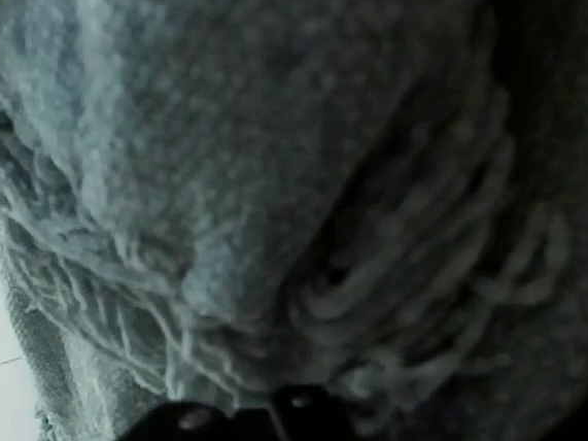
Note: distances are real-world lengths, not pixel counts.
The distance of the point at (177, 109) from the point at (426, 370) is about 2 in.
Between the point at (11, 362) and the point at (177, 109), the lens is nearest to the point at (177, 109).
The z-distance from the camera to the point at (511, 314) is 5 in.
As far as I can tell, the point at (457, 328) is 5 in from the camera.
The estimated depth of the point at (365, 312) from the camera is 5 in.
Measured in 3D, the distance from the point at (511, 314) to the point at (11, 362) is 92 in.
